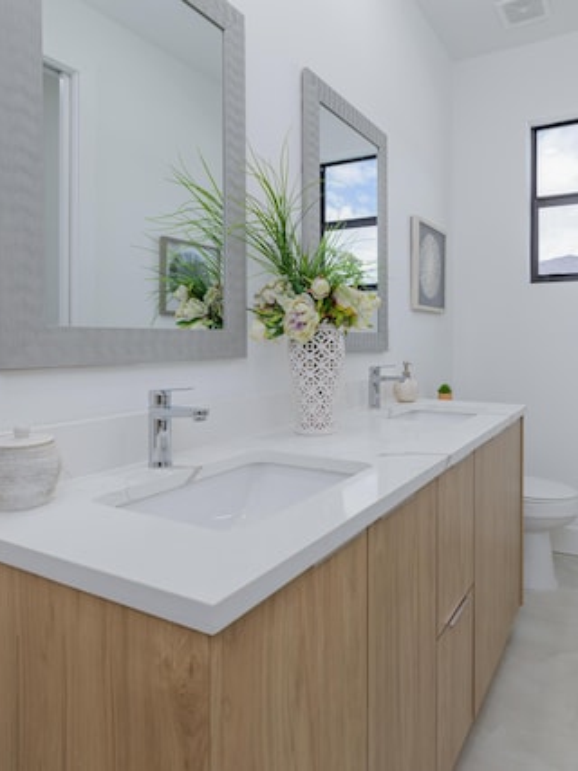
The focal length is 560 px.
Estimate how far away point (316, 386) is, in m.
1.493
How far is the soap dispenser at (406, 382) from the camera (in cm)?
222.4
